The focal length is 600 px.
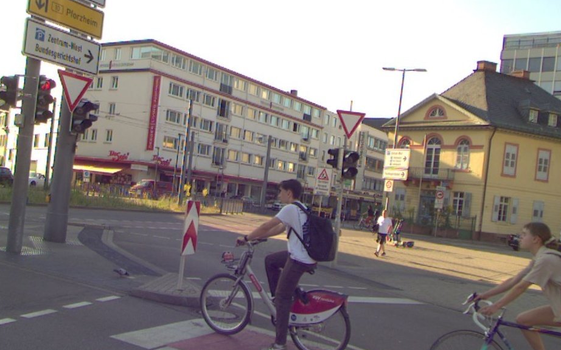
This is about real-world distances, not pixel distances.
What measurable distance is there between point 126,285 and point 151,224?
49.5ft

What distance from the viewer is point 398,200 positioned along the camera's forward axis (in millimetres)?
55172

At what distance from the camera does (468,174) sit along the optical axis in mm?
50548

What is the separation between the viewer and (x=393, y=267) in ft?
64.4

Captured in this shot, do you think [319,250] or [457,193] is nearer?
[319,250]

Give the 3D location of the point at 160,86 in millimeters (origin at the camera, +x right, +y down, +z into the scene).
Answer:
(-12437, -8781, 61373)

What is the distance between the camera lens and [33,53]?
1037 centimetres

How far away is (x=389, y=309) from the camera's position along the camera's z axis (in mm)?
10730

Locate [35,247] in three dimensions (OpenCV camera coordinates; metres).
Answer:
(-4.98, 1.42, 11.70)

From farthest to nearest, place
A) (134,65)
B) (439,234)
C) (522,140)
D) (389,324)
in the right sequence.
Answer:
(134,65) → (522,140) → (439,234) → (389,324)

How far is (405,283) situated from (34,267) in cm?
927

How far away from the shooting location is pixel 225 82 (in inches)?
2894

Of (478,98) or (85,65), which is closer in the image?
(85,65)

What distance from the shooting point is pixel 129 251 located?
13.7m

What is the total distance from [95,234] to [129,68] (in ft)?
161

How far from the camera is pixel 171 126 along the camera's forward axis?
65.0m

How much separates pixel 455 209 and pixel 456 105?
8.37 meters

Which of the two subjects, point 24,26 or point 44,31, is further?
point 44,31

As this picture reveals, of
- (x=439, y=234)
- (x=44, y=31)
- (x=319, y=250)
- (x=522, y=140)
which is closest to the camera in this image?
(x=319, y=250)

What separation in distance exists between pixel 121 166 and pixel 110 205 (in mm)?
32273

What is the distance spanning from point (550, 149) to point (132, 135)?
38812 mm

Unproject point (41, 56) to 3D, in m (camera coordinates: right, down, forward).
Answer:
(-4.32, -2.06, 10.51)

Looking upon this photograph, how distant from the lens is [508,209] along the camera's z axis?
5114 centimetres
